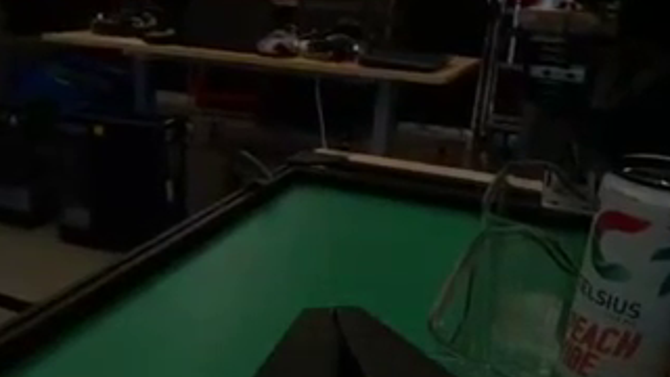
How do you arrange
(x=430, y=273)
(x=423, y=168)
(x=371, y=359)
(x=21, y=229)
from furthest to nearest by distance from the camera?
(x=21, y=229) > (x=423, y=168) > (x=430, y=273) > (x=371, y=359)

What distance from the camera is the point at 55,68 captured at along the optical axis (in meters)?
3.194

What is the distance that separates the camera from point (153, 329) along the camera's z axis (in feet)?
1.498

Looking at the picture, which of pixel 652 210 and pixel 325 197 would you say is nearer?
pixel 652 210

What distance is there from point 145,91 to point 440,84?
141.5cm

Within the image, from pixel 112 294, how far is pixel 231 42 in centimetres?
240.0

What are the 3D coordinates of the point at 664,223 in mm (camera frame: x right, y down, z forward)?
(139, 15, 303)

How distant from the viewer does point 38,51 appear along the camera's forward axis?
3266 mm

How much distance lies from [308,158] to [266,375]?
0.792 metres

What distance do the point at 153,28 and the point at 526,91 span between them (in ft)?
8.831

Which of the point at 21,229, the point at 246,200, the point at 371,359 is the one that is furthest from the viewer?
the point at 21,229

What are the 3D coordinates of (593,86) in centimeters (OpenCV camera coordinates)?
(20.6, -8.1, 57.5)

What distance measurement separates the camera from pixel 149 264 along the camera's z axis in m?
0.541

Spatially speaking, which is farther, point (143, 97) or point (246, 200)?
point (143, 97)

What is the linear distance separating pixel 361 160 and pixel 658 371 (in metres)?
0.653

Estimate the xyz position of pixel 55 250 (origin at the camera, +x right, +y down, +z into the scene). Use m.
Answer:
(-1.114, 0.246, 2.586)

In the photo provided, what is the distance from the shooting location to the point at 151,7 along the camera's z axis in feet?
10.791

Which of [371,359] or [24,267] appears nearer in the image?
[371,359]

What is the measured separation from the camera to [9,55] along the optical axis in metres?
3.263

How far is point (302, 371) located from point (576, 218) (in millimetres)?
699

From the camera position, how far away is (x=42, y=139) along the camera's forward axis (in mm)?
2701

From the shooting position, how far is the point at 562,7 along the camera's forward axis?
263.7 cm

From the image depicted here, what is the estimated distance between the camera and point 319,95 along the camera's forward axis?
2.894m
